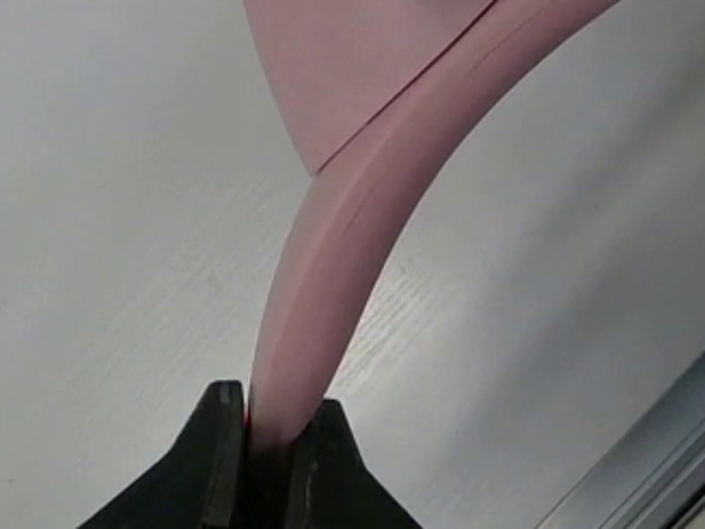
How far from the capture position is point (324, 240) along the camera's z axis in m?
0.120

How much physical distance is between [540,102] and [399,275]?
0.097 metres

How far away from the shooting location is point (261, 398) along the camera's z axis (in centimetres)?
12.3

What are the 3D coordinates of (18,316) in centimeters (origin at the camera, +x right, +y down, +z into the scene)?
(-16.8, 2.6, 41.7)

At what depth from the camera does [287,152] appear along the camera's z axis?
0.397 metres

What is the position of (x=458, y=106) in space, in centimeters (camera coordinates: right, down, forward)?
(1.4, -2.1, 11.4)

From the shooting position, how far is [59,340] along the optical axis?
1.355ft

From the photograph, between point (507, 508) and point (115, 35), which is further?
point (115, 35)

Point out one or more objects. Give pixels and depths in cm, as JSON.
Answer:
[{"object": "pink headband", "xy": [348, 210], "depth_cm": 11.8}]

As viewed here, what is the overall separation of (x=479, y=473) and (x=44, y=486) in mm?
215

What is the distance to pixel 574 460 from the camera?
0.373 metres

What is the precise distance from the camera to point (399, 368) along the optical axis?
38.6 centimetres

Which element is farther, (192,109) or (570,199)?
(192,109)

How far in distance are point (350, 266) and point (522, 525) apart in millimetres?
292

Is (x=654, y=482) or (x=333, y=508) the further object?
(x=654, y=482)

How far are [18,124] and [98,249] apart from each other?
7.6 cm

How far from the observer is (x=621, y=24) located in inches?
14.73

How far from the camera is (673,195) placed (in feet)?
1.211
